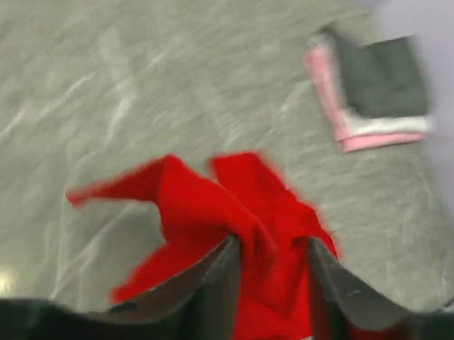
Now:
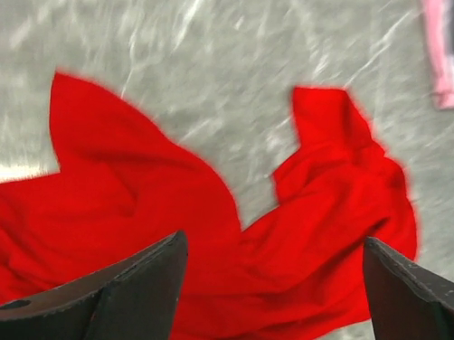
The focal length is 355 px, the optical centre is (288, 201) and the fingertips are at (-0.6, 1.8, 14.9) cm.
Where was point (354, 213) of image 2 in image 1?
[278, 248]
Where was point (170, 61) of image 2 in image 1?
[103, 157]
